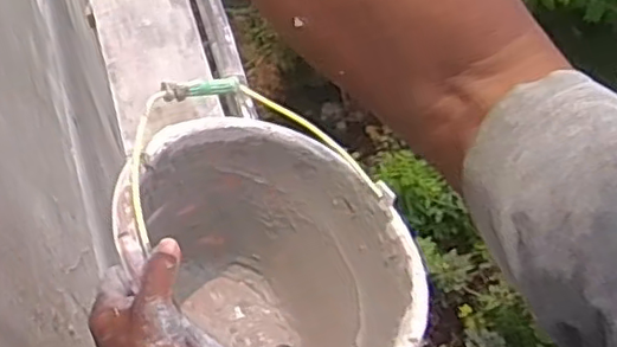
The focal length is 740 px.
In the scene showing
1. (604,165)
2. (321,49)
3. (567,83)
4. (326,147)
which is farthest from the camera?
(326,147)

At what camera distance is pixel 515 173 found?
11.16 inches

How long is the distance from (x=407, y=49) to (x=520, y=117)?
55 mm

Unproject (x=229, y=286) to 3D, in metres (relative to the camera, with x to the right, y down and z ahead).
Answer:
(-0.084, 0.119, 0.773)

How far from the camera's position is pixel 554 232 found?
0.889 ft

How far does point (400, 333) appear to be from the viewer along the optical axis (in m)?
0.618

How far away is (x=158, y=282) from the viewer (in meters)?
0.509

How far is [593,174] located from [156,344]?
0.317 metres

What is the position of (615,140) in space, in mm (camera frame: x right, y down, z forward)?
(109, -12, 276)

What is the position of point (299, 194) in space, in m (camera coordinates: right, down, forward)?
(-0.010, 0.021, 0.723)

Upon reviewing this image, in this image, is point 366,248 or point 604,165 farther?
point 366,248

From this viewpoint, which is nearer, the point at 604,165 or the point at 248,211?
the point at 604,165

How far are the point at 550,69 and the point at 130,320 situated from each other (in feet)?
1.071

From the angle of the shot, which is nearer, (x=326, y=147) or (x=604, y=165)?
(x=604, y=165)

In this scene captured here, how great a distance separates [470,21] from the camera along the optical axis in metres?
0.306

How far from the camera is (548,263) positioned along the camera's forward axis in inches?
10.82

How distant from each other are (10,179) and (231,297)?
0.283 metres

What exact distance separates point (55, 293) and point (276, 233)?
29.5 centimetres

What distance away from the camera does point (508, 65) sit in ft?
1.024

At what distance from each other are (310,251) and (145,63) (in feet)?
3.230

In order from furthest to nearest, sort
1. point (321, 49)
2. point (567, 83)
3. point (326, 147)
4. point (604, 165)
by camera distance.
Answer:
point (326, 147) → point (321, 49) → point (567, 83) → point (604, 165)

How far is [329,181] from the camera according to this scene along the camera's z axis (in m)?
0.705

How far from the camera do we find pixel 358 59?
0.322 m
